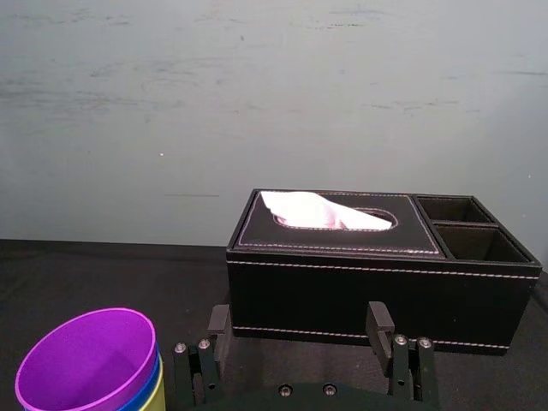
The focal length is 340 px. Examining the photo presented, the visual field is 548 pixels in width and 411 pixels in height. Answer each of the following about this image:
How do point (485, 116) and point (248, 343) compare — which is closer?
point (248, 343)

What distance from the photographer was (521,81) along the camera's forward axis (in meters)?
0.552

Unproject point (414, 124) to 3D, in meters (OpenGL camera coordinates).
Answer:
(0.245, 0.154, -0.598)

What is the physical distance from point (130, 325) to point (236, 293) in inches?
4.04

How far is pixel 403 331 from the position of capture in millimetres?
286

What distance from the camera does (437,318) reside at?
275mm

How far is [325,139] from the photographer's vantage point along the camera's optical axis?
626mm

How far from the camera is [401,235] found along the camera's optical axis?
284 millimetres

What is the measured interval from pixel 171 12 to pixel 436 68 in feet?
1.472

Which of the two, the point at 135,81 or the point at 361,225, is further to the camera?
the point at 135,81

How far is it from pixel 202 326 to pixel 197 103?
1.427 ft

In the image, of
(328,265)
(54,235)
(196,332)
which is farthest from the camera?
(54,235)

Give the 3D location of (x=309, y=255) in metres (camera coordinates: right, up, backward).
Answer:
(0.025, -0.035, -0.262)

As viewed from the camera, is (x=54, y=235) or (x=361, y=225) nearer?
(x=361, y=225)

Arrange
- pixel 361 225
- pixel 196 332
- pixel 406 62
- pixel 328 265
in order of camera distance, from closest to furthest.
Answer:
1. pixel 328 265
2. pixel 361 225
3. pixel 196 332
4. pixel 406 62

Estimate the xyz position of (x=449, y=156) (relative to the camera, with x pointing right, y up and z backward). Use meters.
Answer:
(0.316, 0.101, -0.617)

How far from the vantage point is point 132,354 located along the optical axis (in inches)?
8.27

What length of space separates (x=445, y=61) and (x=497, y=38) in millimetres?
80

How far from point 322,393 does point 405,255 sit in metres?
0.170

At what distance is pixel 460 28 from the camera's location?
1.724ft

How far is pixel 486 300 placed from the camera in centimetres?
26.1

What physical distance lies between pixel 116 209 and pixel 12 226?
28.0 cm

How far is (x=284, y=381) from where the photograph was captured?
0.893 feet
